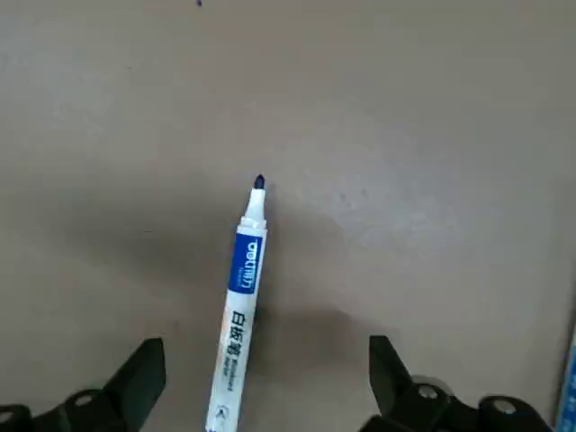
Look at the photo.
- the spot at (322, 230)–the marker at (240, 288) distance: 5.0cm
- the spot at (377, 21) distance from the spot at (252, 157): 9.7cm
- the marker at (240, 288) observed depth: 16.7cm
- distance from the spot at (305, 315) to the spot at (328, 382): 3.6cm
- the spot at (220, 67) distance from viewpoint: 18.1cm
- camera depth of the spot at (252, 157): 18.0cm
